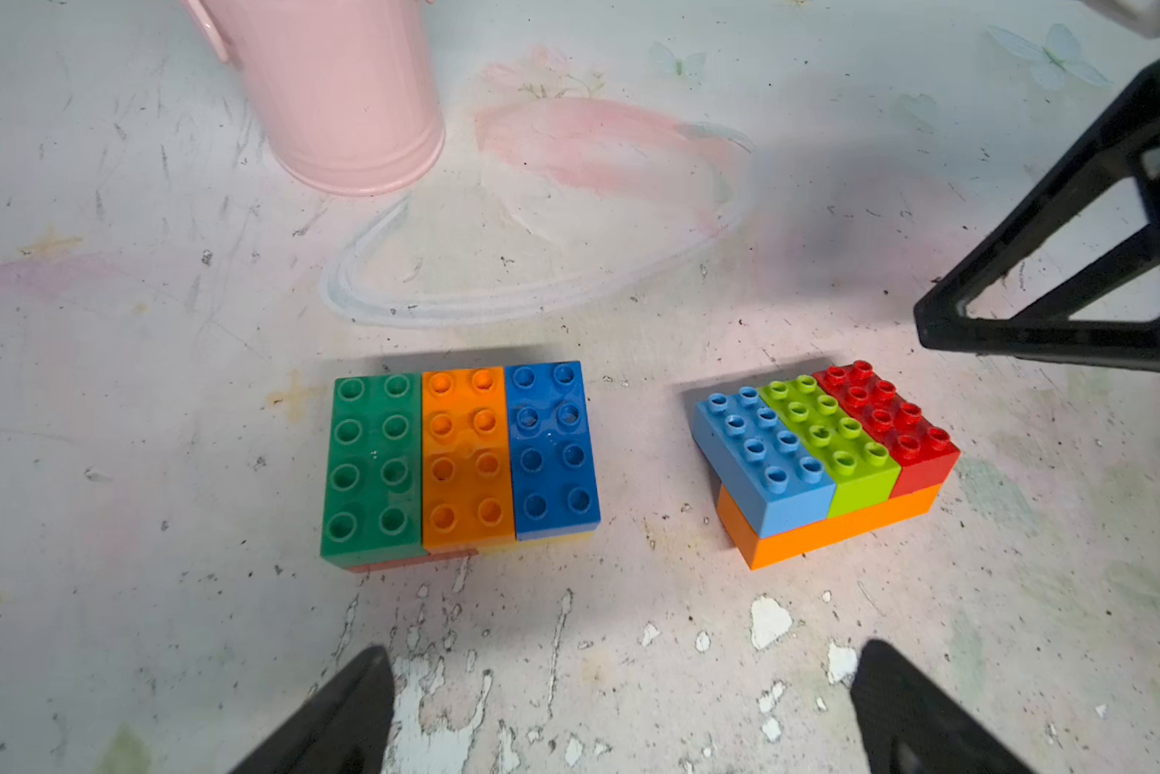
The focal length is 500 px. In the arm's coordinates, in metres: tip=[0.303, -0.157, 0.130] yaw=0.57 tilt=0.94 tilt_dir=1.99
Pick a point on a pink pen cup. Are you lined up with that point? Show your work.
Pink pen cup: pixel (316, 45)
Where the gripper would land, going straight down: (565, 638)
Offset right in the picture: about -0.119 m
Offset up in the picture: about 0.208 m
Picture right, in the arm's axes = (cos(yaw), sin(yaw)) = (cos(0.57), sin(0.57)) = (0.842, 0.540)
Picture up, in the arm's axes = (-sin(yaw), cos(yaw)) = (-0.540, 0.842)
Move = offset right * picture right + offset up * picture up = -0.119 * (0.842, 0.540) + 0.208 * (-0.540, 0.842) = (-0.213, 0.111) m
New position = tip + move = (0.303, -0.157) + (-0.213, 0.111) = (0.090, -0.046) m
Distance to move = sqrt((-0.213)^2 + 0.111^2) = 0.240 m
Lined up (within 0.02 m)? 0.240 >= 0.02, so no
